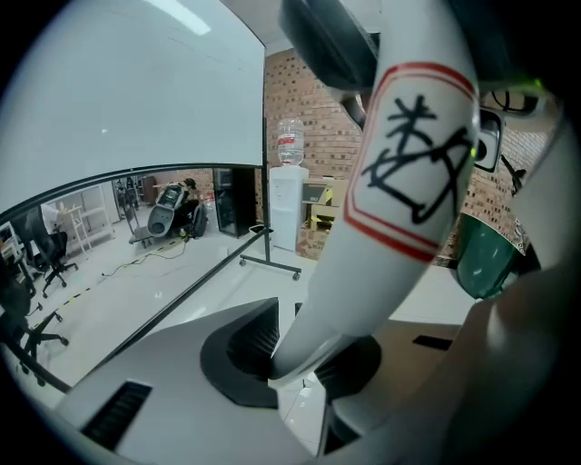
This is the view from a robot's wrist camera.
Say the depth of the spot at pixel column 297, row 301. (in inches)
34.8
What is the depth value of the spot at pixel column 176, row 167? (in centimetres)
34.2
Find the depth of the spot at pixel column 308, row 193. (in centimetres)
122.1
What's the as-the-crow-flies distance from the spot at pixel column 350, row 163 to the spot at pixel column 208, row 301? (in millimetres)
1751
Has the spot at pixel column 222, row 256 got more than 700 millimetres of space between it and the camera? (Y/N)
Y
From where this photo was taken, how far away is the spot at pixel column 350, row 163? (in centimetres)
125.4
